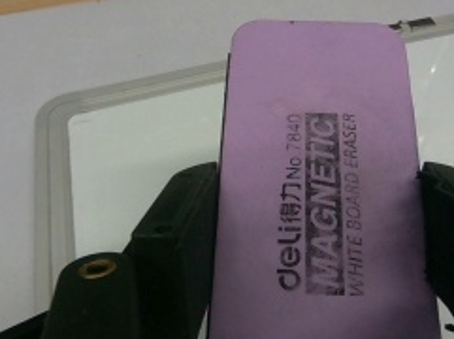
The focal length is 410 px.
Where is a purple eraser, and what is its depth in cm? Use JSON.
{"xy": [326, 338], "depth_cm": 7.9}
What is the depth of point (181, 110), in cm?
23.9
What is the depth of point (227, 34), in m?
0.29
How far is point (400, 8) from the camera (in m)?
0.31
